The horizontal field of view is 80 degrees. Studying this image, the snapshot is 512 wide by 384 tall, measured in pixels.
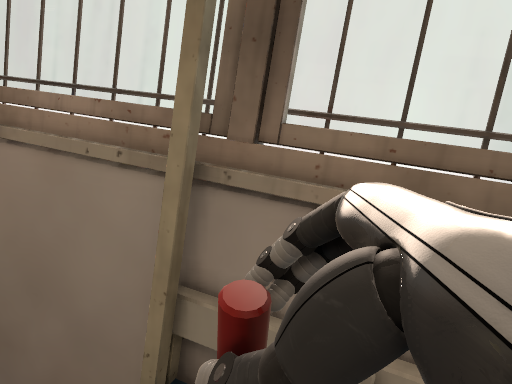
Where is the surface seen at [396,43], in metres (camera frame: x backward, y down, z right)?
(-1.188, -0.580, 0.549)

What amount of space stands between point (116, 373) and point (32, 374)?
0.244 meters

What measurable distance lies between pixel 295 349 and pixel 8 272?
825 millimetres

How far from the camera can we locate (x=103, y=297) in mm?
590

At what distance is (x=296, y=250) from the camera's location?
0.547 feet

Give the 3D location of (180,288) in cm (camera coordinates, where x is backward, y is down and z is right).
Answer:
(-50.7, 16.1, -12.6)

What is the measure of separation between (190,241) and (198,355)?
7.90 inches

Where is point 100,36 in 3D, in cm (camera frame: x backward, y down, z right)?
(-165.0, -84.3, -84.3)

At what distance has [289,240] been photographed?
165mm

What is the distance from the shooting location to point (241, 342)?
0.130 m

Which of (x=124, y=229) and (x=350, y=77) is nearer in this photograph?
(x=124, y=229)

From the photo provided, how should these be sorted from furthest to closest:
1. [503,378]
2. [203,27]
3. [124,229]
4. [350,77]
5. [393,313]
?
1. [350,77]
2. [124,229]
3. [203,27]
4. [393,313]
5. [503,378]

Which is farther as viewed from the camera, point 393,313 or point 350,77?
point 350,77

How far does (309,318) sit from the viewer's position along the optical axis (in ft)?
0.277

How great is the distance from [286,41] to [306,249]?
41.2 cm

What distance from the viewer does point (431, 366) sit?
0.061 m

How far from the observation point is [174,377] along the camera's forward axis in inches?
20.87

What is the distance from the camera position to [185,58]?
16.24 inches

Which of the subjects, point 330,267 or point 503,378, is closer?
point 503,378

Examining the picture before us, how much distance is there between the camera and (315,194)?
0.426 m

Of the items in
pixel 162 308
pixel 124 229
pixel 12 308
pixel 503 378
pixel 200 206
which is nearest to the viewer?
pixel 503 378

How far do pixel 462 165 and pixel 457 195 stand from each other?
0.043 meters

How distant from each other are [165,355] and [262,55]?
1.642 feet
